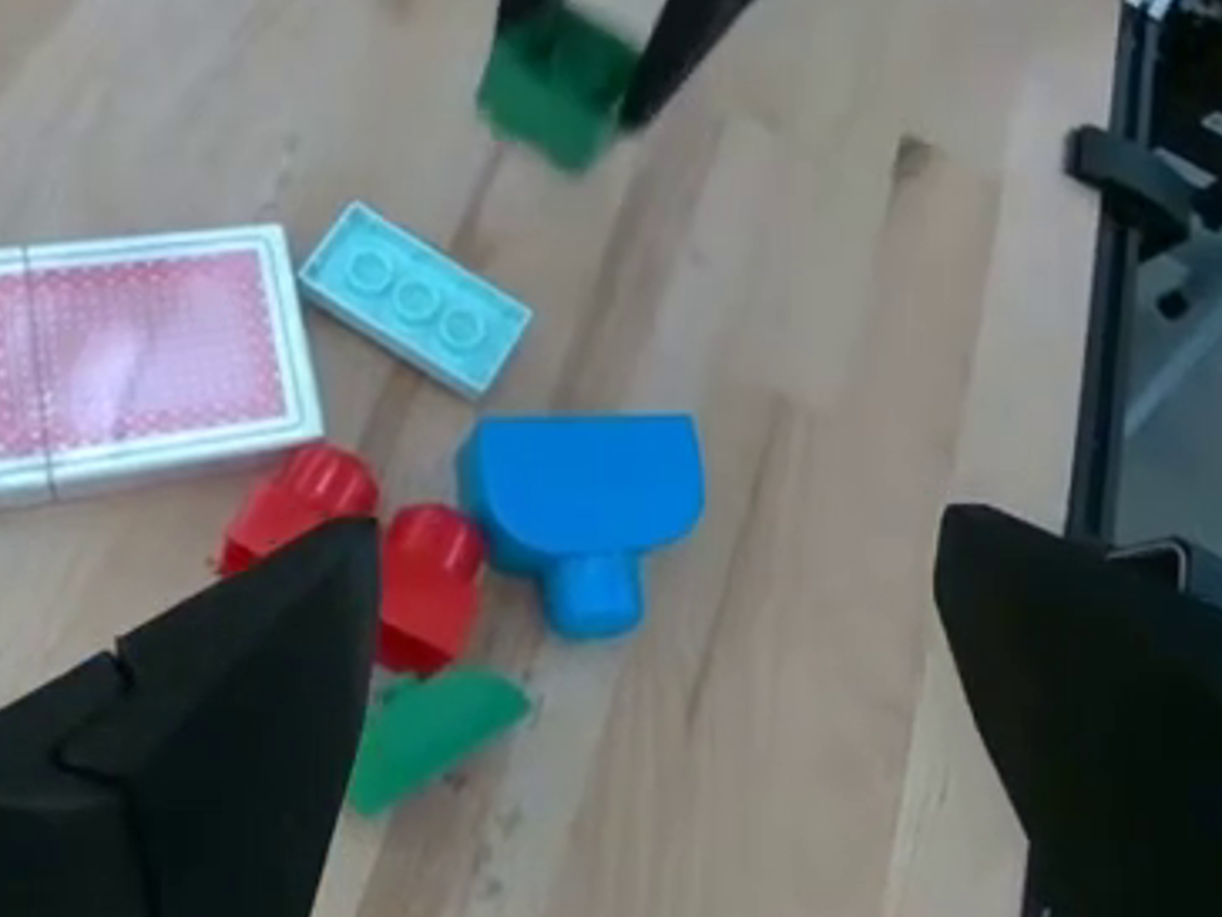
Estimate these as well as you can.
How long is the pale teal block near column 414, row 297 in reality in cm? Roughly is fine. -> 6 cm.
